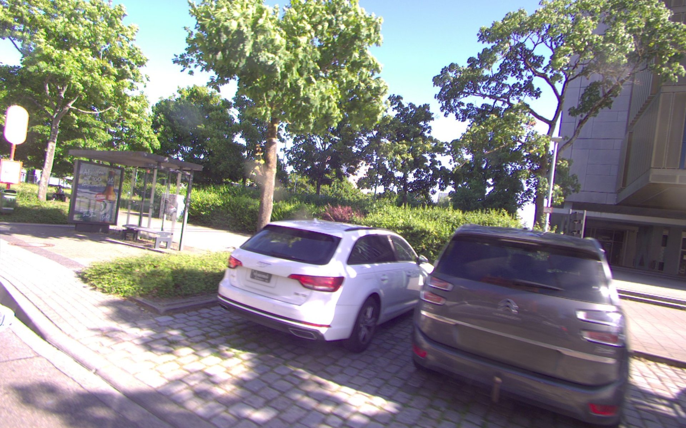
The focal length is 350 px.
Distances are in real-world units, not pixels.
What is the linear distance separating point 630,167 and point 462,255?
24.3 meters

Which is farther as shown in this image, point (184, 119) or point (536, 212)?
point (184, 119)

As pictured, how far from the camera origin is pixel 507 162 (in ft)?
54.3

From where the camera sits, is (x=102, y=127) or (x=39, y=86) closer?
(x=39, y=86)

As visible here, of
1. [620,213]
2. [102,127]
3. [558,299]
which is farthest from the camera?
[620,213]

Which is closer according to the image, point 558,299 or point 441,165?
point 558,299

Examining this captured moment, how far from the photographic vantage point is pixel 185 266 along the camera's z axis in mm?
6001

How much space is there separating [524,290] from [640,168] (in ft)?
70.8

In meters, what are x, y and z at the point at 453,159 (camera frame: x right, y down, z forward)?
(4.56, -2.56, 14.69)

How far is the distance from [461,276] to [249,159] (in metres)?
25.5

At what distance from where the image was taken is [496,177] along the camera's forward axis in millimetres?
39877

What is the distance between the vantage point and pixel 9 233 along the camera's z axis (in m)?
9.04

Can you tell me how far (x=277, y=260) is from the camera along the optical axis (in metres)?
3.83

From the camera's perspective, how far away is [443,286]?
10.7 feet

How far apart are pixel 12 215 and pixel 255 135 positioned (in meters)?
15.5

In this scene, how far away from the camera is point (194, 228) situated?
18.0m

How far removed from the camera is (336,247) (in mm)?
3917

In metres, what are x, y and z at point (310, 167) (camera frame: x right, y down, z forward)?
(-2.10, -3.34, 21.76)

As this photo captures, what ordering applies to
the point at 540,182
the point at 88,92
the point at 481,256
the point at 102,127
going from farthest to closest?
the point at 102,127 → the point at 540,182 → the point at 88,92 → the point at 481,256

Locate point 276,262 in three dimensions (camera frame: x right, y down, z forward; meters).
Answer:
(-0.72, 0.40, 3.75)

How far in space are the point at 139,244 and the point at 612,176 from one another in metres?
28.5

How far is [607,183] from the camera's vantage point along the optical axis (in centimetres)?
2448

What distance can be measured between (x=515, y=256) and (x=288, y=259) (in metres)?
2.26
